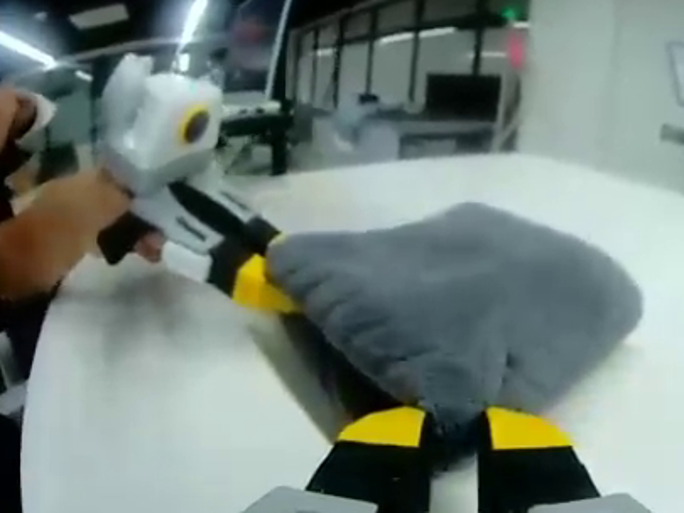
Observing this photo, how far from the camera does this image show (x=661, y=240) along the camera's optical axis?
348 millimetres

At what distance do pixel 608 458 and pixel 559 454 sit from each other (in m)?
0.103

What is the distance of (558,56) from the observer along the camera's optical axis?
1976mm

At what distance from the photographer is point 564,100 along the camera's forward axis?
6.703 ft

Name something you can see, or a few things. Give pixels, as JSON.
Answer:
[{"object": "towel", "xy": [463, 306]}]

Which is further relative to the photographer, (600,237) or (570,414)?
(600,237)

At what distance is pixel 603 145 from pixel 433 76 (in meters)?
2.106

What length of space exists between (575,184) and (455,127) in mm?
1859

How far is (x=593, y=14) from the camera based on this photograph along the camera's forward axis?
162.4 cm

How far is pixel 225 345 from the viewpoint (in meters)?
0.234

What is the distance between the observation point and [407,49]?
3926 mm

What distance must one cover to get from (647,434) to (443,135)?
242.4 cm

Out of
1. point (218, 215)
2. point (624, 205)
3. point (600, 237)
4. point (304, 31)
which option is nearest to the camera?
point (218, 215)

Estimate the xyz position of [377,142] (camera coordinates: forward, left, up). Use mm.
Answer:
(2246, -211, 739)

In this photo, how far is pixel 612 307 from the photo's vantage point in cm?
16.2

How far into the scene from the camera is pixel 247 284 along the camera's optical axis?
0.229 metres

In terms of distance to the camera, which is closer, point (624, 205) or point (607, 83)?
point (624, 205)

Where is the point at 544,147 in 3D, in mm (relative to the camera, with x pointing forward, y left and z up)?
(2300, -1496, 838)
